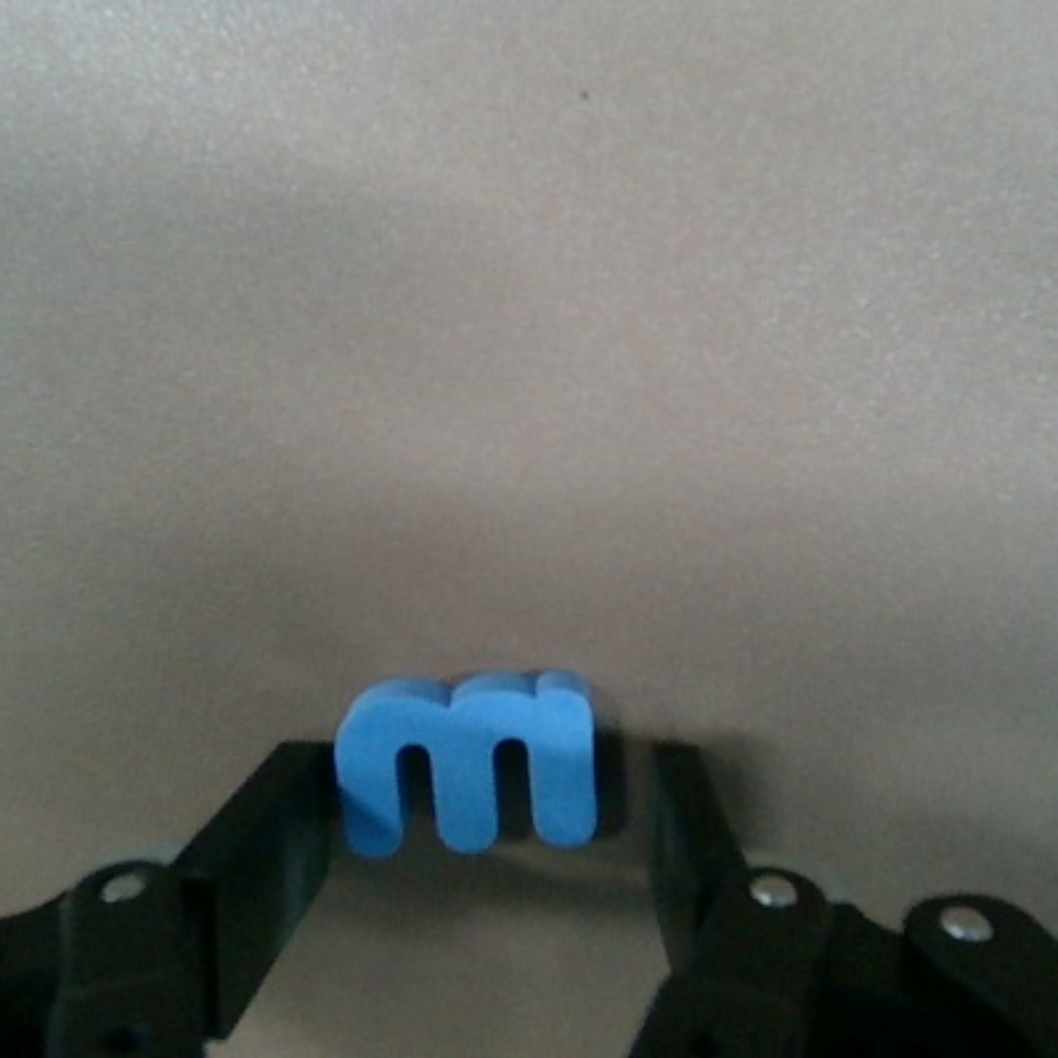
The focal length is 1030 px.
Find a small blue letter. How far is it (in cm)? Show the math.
Position in the image: (544, 711)
Edges: (461, 683), (469, 853)
Apparent size = √((469 - 461)² + (853 - 683)²) = 170 px
True size ≈ 2.4 cm
Depth = focal length · true size / apparent size = 1030 · 2.4 / 170 = 14.5 cm
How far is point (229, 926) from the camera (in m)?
0.123
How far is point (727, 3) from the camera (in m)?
0.135
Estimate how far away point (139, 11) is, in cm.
13.5
